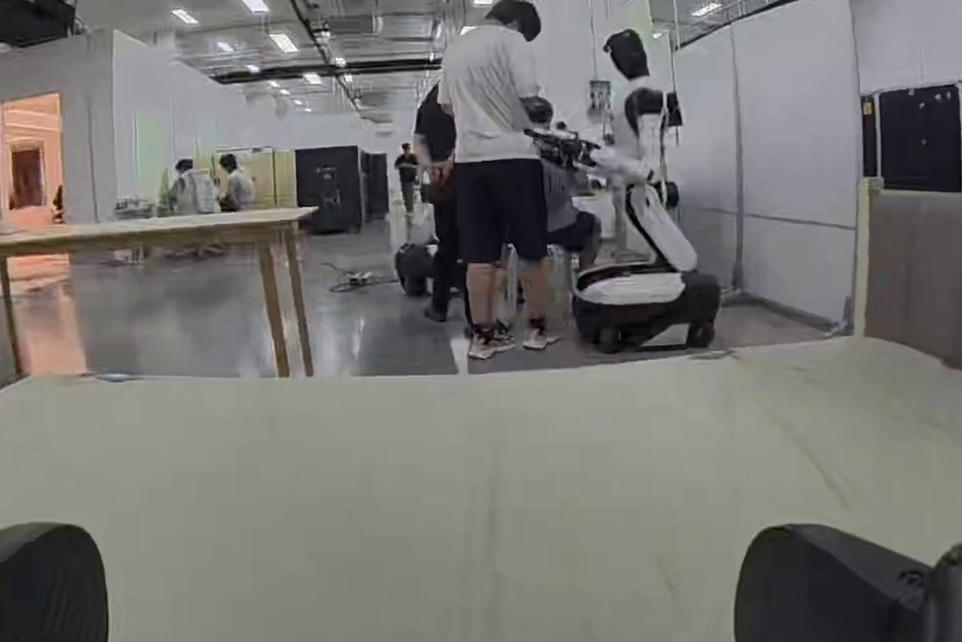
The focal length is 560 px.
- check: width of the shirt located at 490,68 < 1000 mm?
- yes
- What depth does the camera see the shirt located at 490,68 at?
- approx. 240.0 cm
